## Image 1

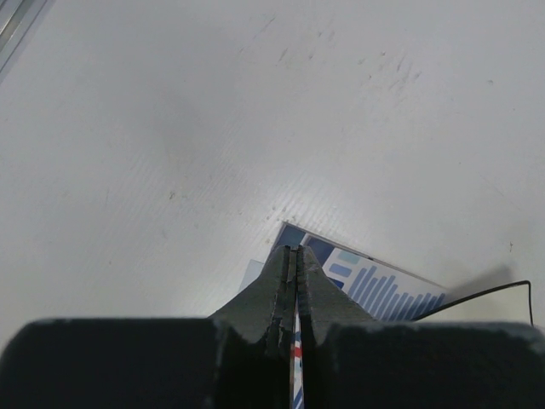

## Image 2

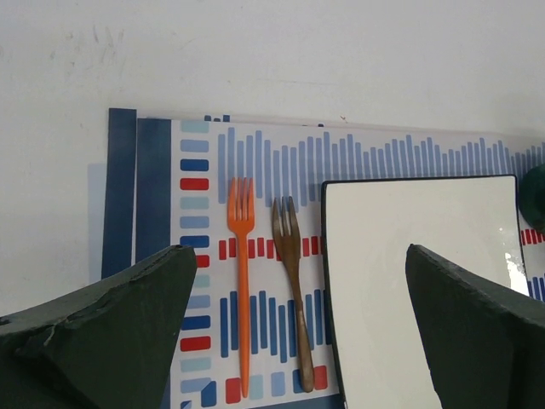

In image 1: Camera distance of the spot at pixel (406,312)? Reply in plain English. The spot at pixel (406,312) sits about 0.386 m away.
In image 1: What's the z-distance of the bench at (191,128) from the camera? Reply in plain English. Its depth is about 0.346 m.
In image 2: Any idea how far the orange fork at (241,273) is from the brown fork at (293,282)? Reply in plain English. Somewhere around 0.046 m.
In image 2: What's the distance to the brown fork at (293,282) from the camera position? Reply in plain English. That's 0.322 m.
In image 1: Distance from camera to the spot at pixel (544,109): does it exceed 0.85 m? no
